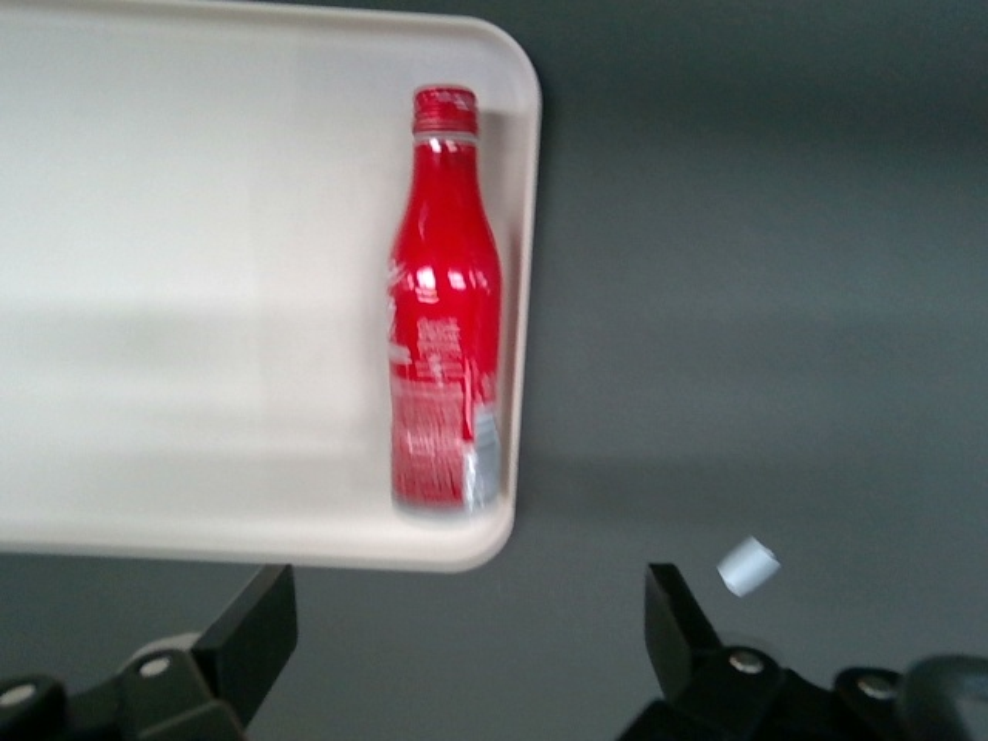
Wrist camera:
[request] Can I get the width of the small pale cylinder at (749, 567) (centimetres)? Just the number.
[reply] 3.1
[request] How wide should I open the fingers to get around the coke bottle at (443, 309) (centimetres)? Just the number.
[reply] 4.8
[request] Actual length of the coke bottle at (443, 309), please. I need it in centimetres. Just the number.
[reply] 18.6
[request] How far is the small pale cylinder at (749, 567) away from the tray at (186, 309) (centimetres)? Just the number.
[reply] 33.6
